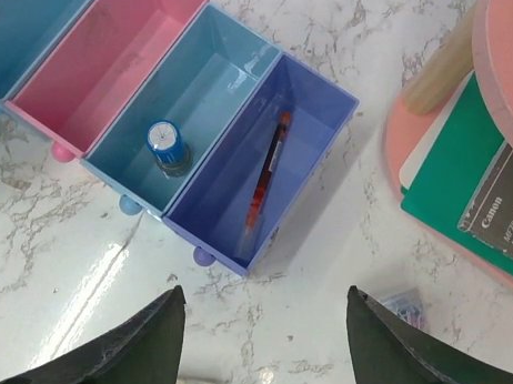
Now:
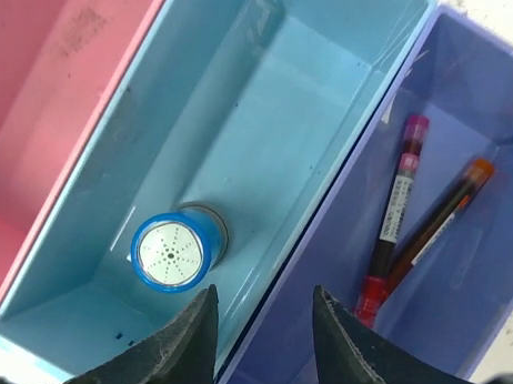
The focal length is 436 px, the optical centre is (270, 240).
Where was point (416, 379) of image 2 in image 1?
on the gripper
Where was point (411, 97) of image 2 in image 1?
[289, 104]
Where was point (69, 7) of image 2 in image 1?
[124, 50]
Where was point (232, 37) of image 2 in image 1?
[203, 71]
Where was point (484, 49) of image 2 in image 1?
[304, 71]
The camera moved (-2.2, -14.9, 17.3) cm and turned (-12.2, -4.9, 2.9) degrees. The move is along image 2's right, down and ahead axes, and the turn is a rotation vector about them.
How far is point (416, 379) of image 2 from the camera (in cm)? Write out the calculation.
In image 1: it moves with the camera, so can't triangulate
Depth by eye ~ 7.5 cm
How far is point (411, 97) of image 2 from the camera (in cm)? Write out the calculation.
In image 1: (289, 104)
Lens distortion: small
Without the rotation = (289, 104) rotated by (12.2, 4.9, -2.9) degrees = (320, -10)
Disparity in y = -10 - 97 = -107 px
Pixels from centre = -10 - 240 = -250 px
Depth = (focal length * move down - pixels from centre * move ahead) / disparity = (436 * (-14.9) - (-250) * 17.3) / (-107) = (-6496.4 - (-4325)) / (-107) = -2171.4 / (-107) = 20.3 cm
